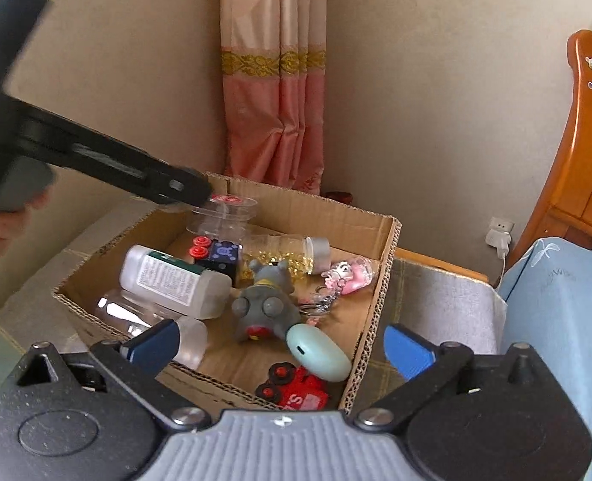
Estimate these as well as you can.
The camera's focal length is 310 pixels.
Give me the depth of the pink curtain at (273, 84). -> 61.4 cm
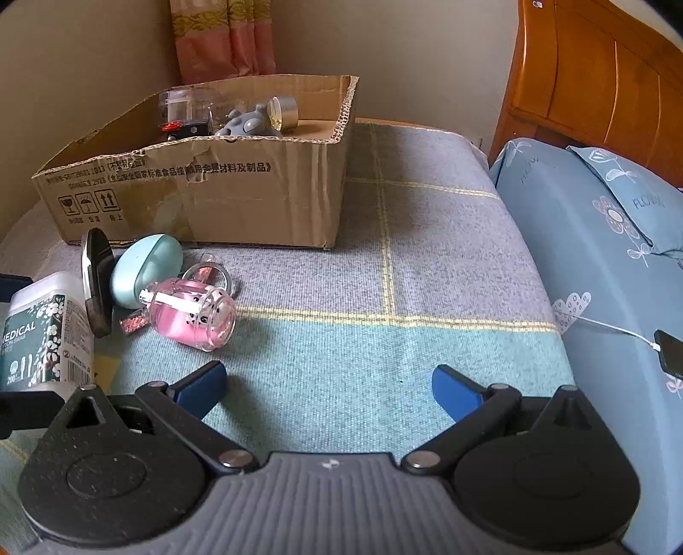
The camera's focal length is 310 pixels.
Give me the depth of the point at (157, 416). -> 7.0 cm
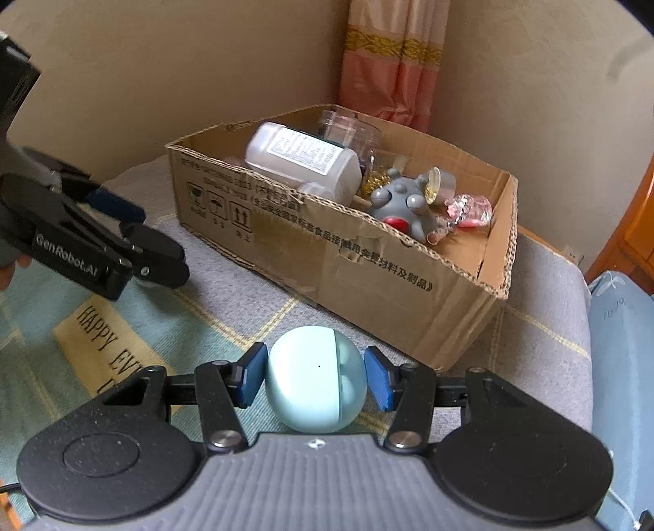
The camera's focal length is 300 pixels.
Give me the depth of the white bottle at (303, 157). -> 21.1 cm
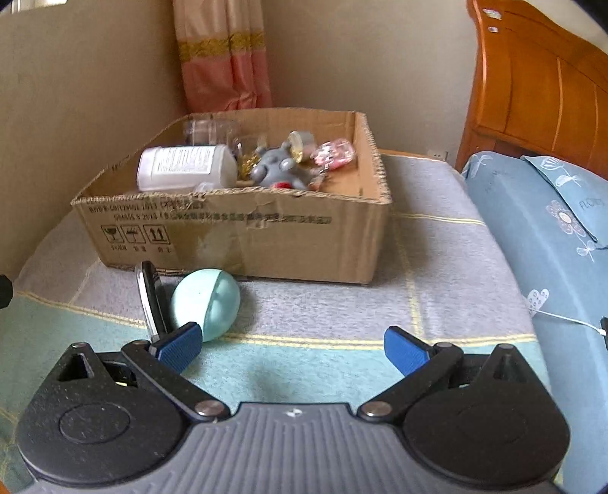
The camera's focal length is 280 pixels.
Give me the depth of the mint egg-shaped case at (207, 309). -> 17.5 cm
